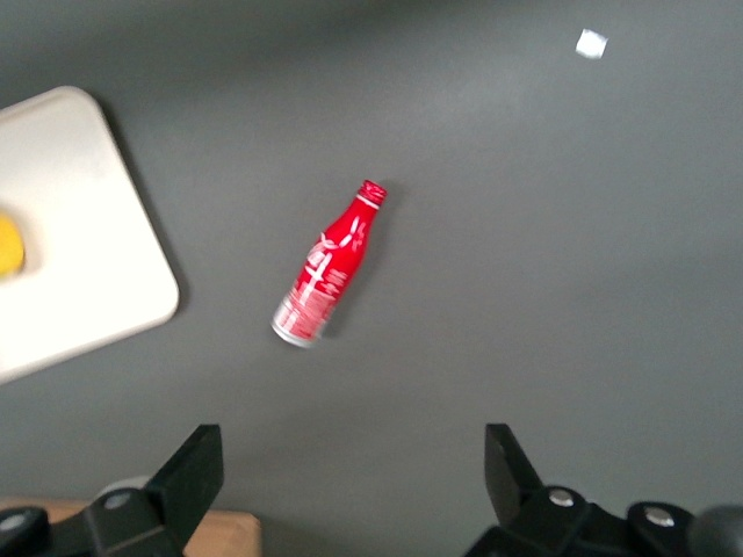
Question: Lining up with the bottle — what's the left/right and up/down move for the gripper?
Answer: 3 cm to the left, 4 cm up.

Question: Please report the distance between the lens and the bottle.
Answer: 44 cm.

